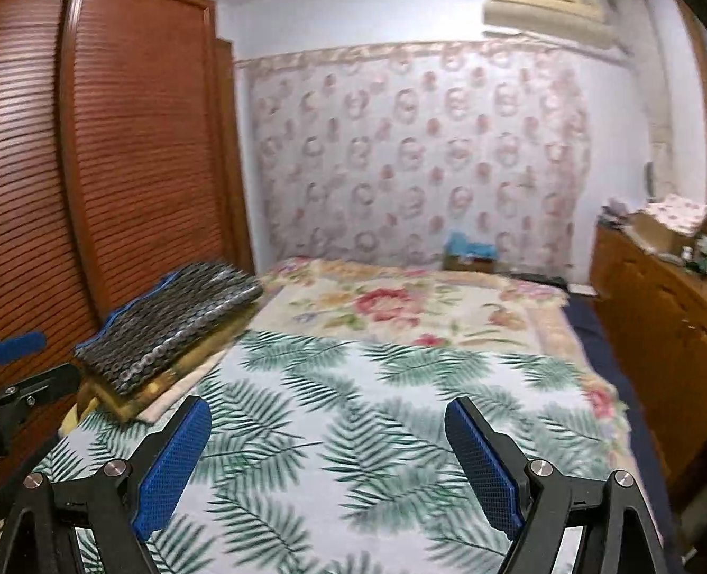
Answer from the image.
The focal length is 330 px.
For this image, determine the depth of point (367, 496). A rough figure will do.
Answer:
~9 inches
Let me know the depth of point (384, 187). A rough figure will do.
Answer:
~81 inches
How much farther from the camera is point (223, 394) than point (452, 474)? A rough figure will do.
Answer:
~4 inches
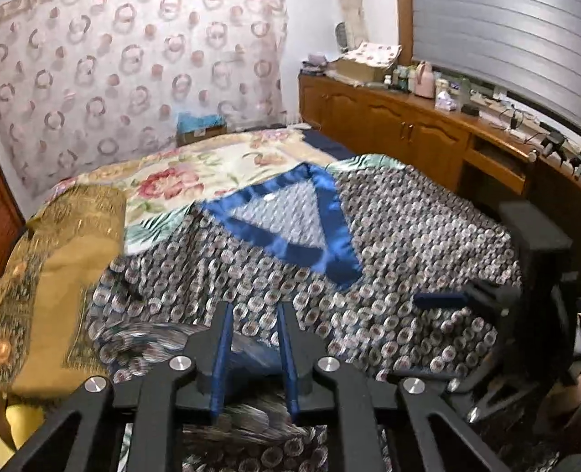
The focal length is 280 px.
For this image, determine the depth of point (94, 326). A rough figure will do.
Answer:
~7 inches
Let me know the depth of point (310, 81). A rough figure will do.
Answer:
~78 inches
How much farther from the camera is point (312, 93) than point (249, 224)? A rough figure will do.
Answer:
~65 inches
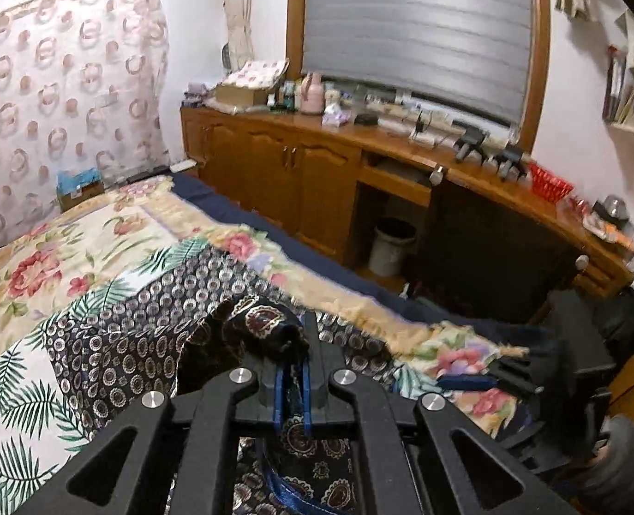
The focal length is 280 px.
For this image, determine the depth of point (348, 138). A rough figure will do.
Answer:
~46 inches
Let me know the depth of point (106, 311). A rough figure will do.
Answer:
~12 inches
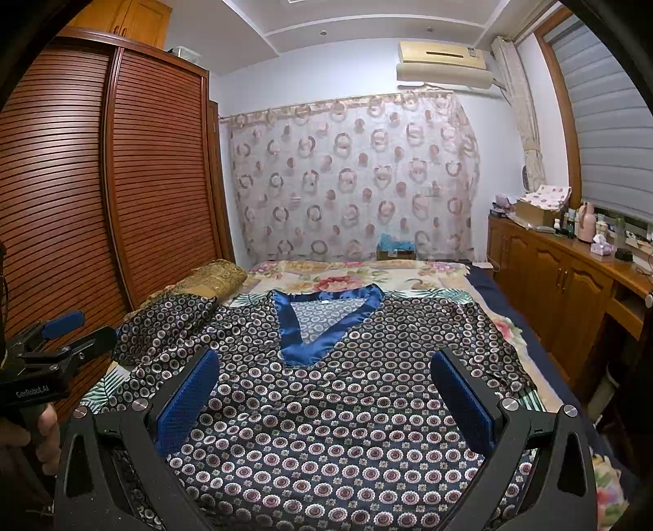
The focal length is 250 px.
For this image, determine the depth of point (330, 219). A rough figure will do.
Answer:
~87 inches
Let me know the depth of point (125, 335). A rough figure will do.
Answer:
~14 inches
